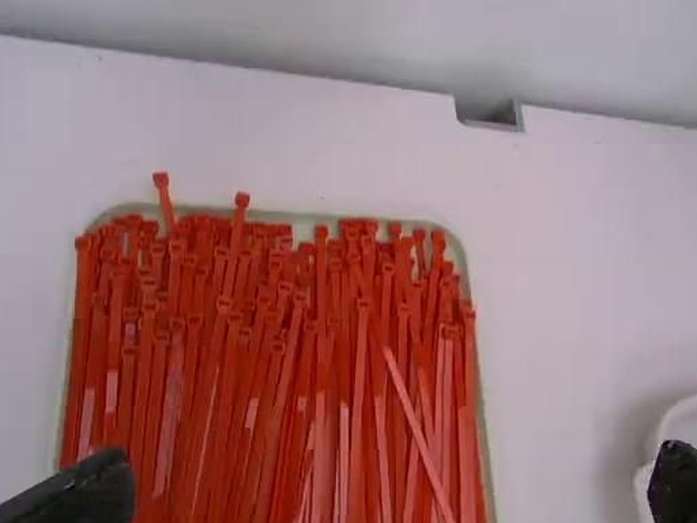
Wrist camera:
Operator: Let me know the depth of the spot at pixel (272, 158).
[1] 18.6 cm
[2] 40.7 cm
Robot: [2] 40.7 cm
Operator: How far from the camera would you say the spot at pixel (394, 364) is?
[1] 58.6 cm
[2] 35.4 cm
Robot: [2] 35.4 cm
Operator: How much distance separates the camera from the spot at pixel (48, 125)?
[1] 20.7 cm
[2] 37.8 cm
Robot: [2] 37.8 cm
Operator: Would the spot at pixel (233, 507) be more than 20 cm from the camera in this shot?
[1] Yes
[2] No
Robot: [1] Yes
